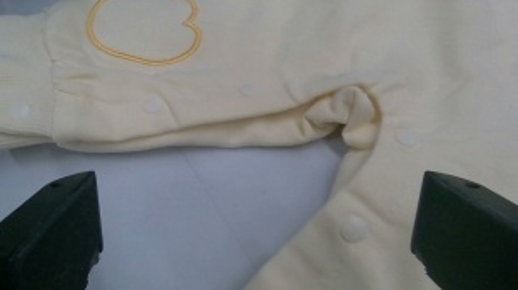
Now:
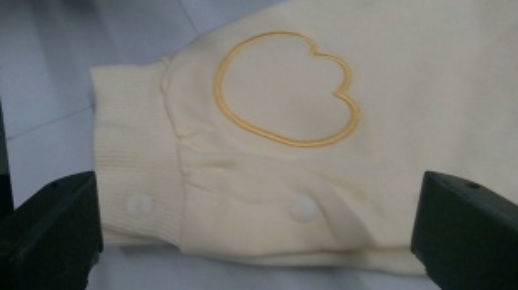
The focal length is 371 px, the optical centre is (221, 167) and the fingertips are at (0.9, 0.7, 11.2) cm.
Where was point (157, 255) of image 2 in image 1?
[40, 155]
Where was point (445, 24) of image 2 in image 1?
out of view
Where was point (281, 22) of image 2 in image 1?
out of view
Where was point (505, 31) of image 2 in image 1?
out of view
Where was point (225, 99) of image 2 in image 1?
[94, 33]
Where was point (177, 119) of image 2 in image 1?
[52, 48]
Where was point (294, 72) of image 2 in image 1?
[152, 10]
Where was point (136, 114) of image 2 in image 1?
[17, 47]
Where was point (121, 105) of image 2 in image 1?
[5, 43]
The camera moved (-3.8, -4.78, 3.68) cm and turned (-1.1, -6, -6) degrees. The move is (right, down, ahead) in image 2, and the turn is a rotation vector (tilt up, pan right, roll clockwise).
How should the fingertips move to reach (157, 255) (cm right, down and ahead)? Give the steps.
Same point in image 1: (40, 155)
Lens distortion: small
With the camera's turn undone = (40, 155) rotated by (1.1, 6, 6) degrees = (88, 132)
Disparity in y = 132 - 255 = -123 px
Pixels from centre = 132 - 167 = -35 px
Depth = (focal length * move down - pixels from centre * move ahead) / disparity = (371 * (-4.78) - (-35) * 3.68) / (-123) = (-1773.38 - (-128.8)) / (-123) = -1644.58 / (-123) = 13.4 cm
Right of the camera = (x - centre x) * depth / focal length = (157 - 221) * 13.4 / 371 = -2.3 cm
Down from the camera = (y - centre y) * depth / focal length = (255 - 167) * 13.4 / 371 = 3.2 cm
Offset = (right, down, depth) - fingertips = (-2.3, 3.2, 13.4) - (0.9, 0.7, 11.2) = (-3.2, 2.5, 2.2) cm
Is that point where the fingertips would close? no
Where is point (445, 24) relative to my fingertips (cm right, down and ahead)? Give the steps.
Same point in image 1: out of view, so can't triangulate
Estimated depth ≈ 16.7 cm
Right of the camera = (x - centre x) * depth / focal length = (445 - 221) * 16.7 / 371 = 10.1 cm
Down from the camera = (y - centre y) * depth / focal length = (24 - 167) * 16.7 / 371 = -6.4 cm
Offset = (right, down, depth) - fingertips = (10.1, -6.4, 16.7) - (0.9, 0.7, 11.2) = (9.2, -7.1, 5.5) cm
Is that point where the fingertips would close? no
